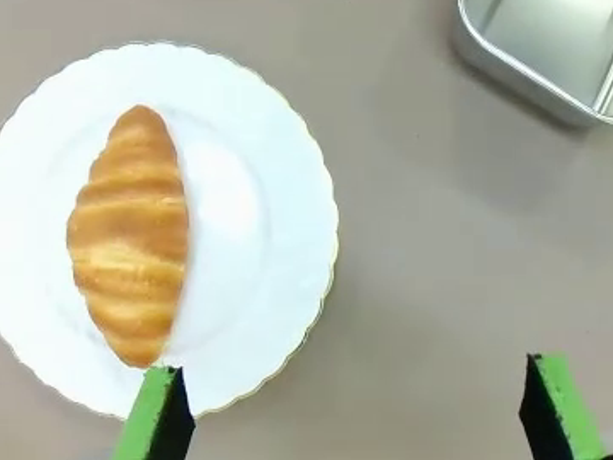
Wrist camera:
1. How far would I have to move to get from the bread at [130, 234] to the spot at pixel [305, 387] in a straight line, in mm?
138 mm
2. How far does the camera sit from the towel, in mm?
Not in frame
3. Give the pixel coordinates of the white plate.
[271, 297]
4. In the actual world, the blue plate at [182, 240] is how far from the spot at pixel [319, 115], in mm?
Blue plate not found
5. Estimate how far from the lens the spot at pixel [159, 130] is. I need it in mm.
340 mm
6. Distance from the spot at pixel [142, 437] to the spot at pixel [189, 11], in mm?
305 mm
